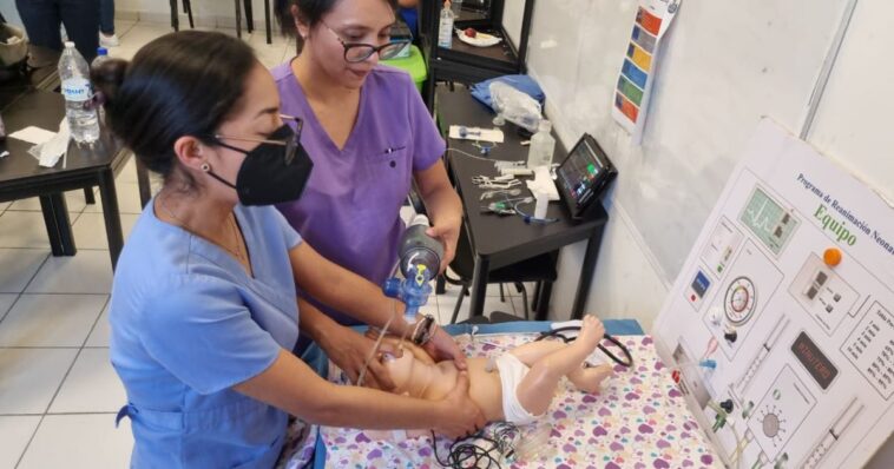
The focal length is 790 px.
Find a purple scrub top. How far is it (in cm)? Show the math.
Pixel: (361, 173)
Opposite edges: (335, 319), (380, 67)
Apparent span = √((380 - 335)² + (319 - 67)²) = 256 px
Real span ≈ 43.6 cm
Distance from the camera = focal length · real span / apparent span = 790 · 43.6 / 256 = 134.5 cm
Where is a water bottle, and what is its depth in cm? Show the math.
Pixel: (78, 96)
Opposite edges: (67, 41), (86, 143)
Apparent span = √((86 - 67)² + (143 - 41)²) = 104 px
Real span ≈ 24.8 cm
Distance from the camera = focal length · real span / apparent span = 790 · 24.8 / 104 = 188.4 cm
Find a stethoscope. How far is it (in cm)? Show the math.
Pixel: (600, 345)
Opposite edges: (540, 334), (632, 357)
Apparent span = √((632 - 540)² + (357 - 334)²) = 95 px
Real span ≈ 16.3 cm
Distance from the camera = focal length · real span / apparent span = 790 · 16.3 / 95 = 135.5 cm
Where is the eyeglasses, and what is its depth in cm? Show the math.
Pixel: (369, 48)
Opposite edges: (323, 25), (408, 45)
Apparent span = √((408 - 323)² + (45 - 25)²) = 87 px
Real span ≈ 13.5 cm
Distance from the camera = focal length · real span / apparent span = 790 · 13.5 / 87 = 122.6 cm
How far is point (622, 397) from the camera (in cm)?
125.4
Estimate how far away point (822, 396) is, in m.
1.014
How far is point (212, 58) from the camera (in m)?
0.960
